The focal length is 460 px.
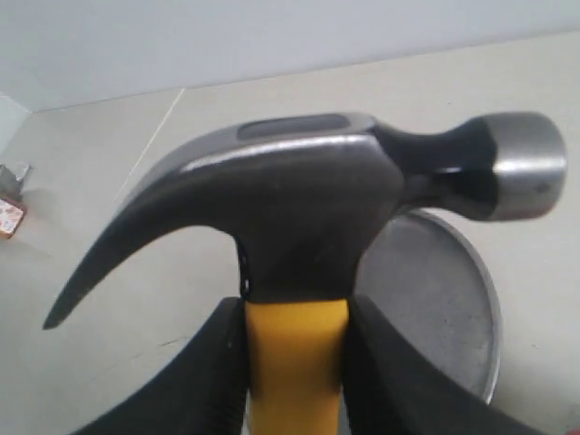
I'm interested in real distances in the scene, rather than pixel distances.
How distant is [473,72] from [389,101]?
0.08 metres

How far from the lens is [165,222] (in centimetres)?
8.3

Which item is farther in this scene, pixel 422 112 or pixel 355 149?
pixel 422 112

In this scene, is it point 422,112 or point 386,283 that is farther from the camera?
point 422,112

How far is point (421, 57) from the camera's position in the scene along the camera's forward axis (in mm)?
448

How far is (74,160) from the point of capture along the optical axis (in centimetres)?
111.4

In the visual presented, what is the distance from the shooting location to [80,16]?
0.77 meters

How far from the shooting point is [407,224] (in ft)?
1.13

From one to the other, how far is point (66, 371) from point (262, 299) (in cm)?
62.5

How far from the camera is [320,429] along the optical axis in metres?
0.11

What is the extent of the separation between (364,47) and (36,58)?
967 mm

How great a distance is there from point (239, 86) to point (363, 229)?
0.66 m

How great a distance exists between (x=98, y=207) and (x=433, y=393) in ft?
2.82

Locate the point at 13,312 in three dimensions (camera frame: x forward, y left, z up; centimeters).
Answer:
(86.5, 51.2, -17.5)

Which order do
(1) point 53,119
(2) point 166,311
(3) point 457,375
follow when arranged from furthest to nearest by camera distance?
(1) point 53,119 → (2) point 166,311 → (3) point 457,375

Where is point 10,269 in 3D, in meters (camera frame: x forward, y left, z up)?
(1.016, 0.609, -0.113)

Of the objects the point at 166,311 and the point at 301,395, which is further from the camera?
the point at 166,311

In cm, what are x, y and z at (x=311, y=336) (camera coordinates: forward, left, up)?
(9.6, -0.4, -2.5)

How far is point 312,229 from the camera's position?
3.31 inches

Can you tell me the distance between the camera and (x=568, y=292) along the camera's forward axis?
264mm

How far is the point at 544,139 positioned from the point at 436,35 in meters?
0.39

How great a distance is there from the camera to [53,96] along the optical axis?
4.728ft

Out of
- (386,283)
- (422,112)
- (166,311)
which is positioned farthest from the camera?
(166,311)
